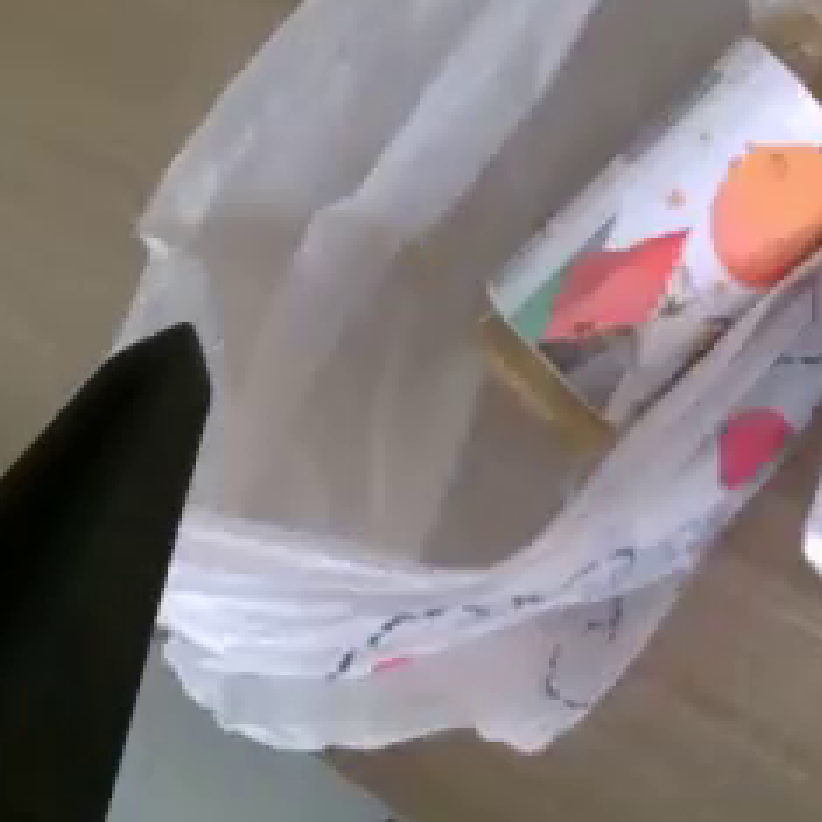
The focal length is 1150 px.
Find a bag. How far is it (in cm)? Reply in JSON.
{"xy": [344, 631], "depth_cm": 30.4}
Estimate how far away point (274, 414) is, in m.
0.41
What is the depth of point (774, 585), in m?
0.36
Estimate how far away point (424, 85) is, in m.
0.38
